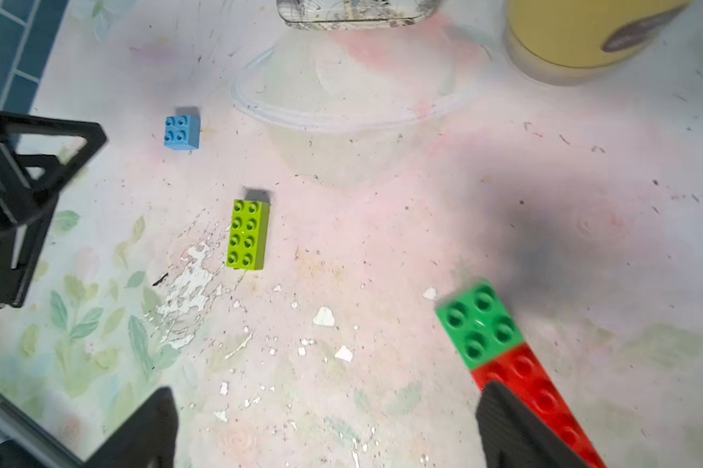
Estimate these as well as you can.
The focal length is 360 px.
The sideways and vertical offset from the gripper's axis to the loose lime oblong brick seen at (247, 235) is 7.5 centimetres to the left and 11.2 centimetres down.
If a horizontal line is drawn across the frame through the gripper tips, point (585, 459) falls below it.
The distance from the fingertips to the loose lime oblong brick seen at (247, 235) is 27.9 centimetres.
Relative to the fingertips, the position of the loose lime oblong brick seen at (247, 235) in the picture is higher.
